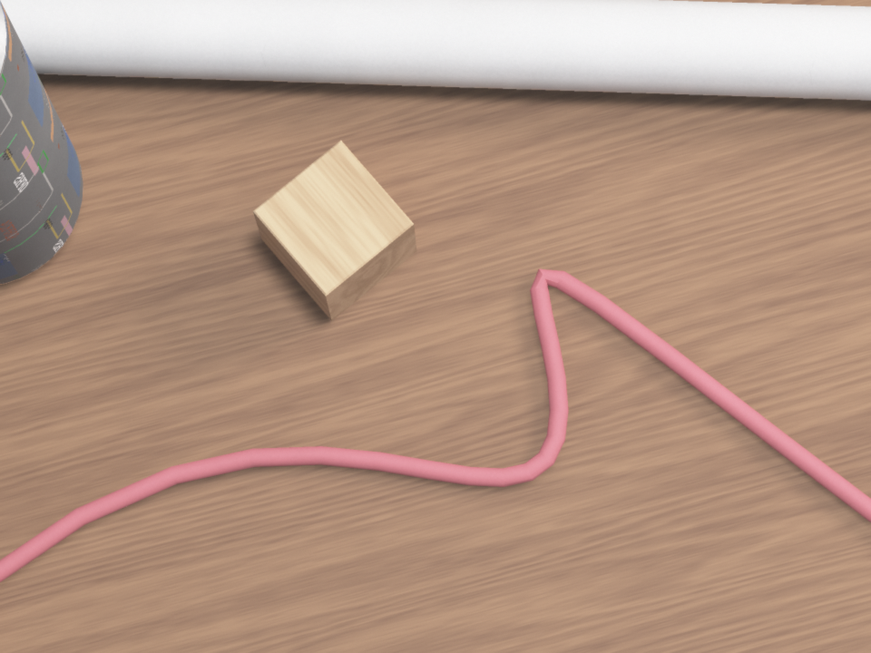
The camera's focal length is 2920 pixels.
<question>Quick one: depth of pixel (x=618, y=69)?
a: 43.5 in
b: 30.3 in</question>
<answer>b</answer>
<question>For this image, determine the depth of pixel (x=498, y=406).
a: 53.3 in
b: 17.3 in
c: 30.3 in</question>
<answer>c</answer>
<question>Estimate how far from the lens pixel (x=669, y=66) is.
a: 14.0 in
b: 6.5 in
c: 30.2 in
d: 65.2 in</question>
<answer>c</answer>
